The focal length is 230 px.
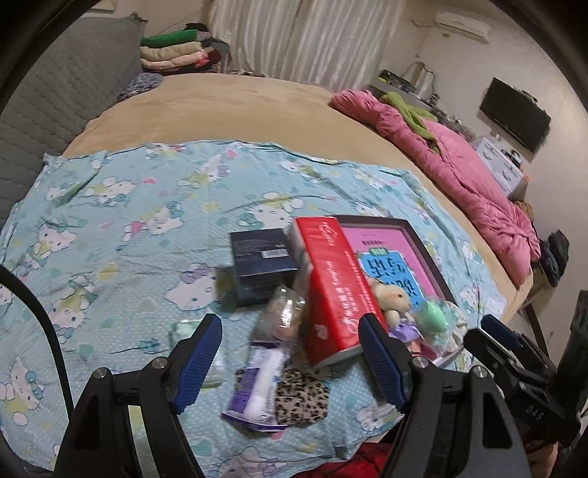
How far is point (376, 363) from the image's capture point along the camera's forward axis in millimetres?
89

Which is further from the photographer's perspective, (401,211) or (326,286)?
(401,211)

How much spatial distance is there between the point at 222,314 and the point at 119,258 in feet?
0.617

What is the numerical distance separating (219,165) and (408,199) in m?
0.527

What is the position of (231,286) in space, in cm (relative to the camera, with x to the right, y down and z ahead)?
(-8.5, 4.2, 30.8)

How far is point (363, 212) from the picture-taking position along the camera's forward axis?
493 millimetres

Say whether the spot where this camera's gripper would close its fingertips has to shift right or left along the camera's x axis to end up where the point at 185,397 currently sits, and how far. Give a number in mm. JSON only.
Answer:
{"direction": "left", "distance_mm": 39}

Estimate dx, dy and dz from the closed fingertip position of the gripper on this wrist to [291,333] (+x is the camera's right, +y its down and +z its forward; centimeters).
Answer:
(0.0, 4.8, 10.5)

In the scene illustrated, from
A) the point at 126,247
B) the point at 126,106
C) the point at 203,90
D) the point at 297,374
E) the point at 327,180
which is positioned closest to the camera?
the point at 297,374

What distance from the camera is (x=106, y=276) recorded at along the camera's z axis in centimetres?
24.8

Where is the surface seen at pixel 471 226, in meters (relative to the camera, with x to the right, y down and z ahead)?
(0.678, -0.114, 0.645)

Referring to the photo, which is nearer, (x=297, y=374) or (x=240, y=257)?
(x=297, y=374)

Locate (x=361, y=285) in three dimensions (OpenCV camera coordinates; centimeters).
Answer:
(8.0, 3.2, 25.0)

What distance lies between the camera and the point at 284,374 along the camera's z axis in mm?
231

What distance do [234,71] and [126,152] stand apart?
83.65 inches

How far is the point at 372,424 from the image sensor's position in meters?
0.232

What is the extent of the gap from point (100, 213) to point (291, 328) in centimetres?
39.8

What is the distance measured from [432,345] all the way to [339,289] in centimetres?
20.4

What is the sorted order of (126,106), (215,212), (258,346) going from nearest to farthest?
(258,346), (215,212), (126,106)

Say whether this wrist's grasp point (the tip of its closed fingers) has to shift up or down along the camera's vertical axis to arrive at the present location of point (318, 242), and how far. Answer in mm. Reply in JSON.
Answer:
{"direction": "up", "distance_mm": 52}

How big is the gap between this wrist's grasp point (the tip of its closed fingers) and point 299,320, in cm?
11.7

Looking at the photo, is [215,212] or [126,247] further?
[215,212]

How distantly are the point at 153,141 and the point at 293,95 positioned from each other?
919 mm

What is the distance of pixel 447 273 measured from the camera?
43.6 centimetres

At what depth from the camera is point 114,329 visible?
8.29 inches

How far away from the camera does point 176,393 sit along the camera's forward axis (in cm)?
6.0

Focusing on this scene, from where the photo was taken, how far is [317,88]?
136.8 cm
